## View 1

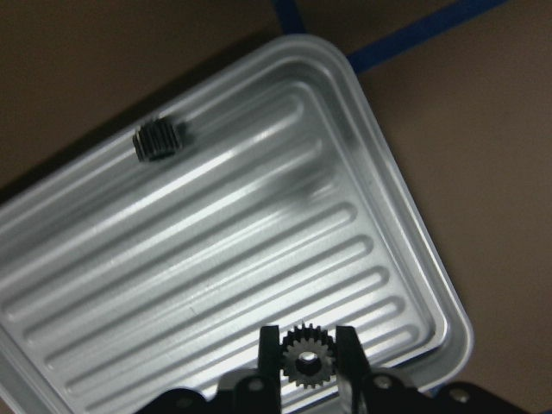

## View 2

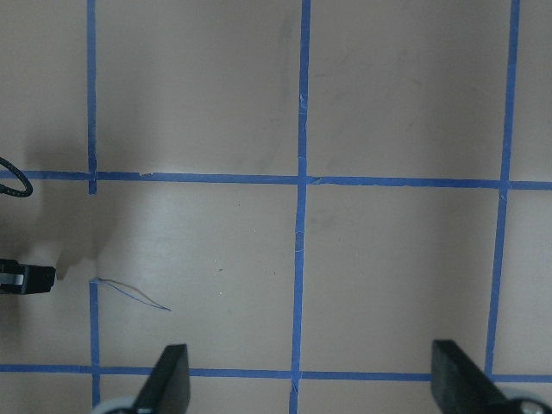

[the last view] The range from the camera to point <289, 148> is 46.9 cm.
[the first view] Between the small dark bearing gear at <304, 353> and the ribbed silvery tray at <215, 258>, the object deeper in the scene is the ribbed silvery tray.
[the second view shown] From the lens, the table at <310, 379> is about 49.6 cm away.
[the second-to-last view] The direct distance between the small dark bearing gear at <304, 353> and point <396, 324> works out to 10.7 cm.
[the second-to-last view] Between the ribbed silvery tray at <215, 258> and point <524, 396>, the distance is 21.2 cm.
